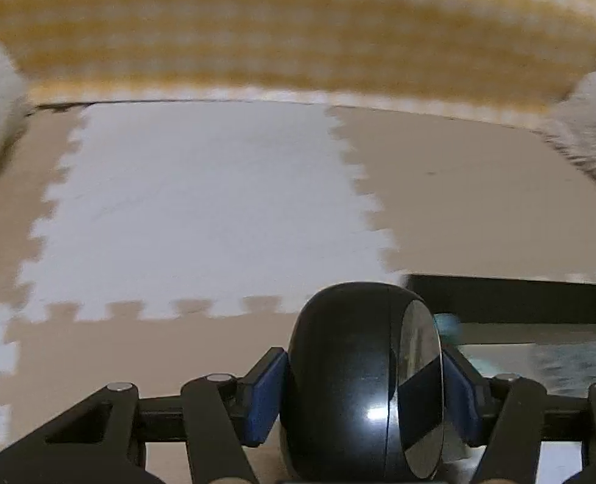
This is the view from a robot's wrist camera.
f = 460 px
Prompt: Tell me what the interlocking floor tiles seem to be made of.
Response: They seem to be made of soft foam.

Prompt: What's the straight distance from the surface at (482,252) over to the foam mat at (195,198)? Tell me briefly.
Response: 25.2 centimetres

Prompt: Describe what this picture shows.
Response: A gripper with dark blue pads holds a glossy black rounded object above white and tan interlocking floor tiles, with a yellow checkered cloth at the top and a dark-edged object at the lower right.

Prompt: Distance of the surface at (503,371) from the lens? Tell me briefly.
Response: Roughly 27.9 centimetres from the viewpoint.

Prompt: Under 60 centimetres from the camera, the foam mat at (195,198)? Answer yes or no.
Response: yes

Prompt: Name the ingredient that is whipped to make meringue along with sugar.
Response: Egg whites

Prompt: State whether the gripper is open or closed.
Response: The gripper is closed around a glossy black object.

Prompt: How far does the surface at (409,366) sit from the surface at (503,371)? Tell me briefly.
Response: Roughly 19.7 centimetres in a straight line.

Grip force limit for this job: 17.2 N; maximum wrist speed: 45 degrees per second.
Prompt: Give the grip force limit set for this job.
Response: 17.2 N

